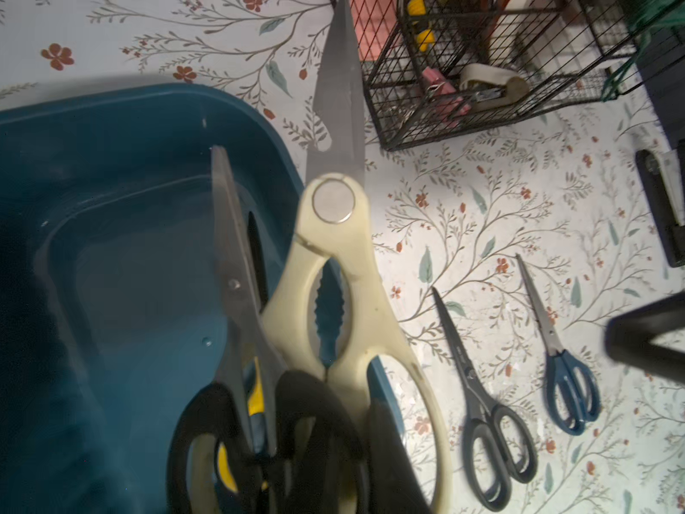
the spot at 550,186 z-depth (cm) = 32.8
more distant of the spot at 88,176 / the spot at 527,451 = spot at 527,451
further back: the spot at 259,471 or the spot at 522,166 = spot at 522,166
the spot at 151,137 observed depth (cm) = 17.2
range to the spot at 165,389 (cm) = 18.0
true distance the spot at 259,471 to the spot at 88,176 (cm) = 18.7
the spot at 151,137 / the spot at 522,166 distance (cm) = 34.9
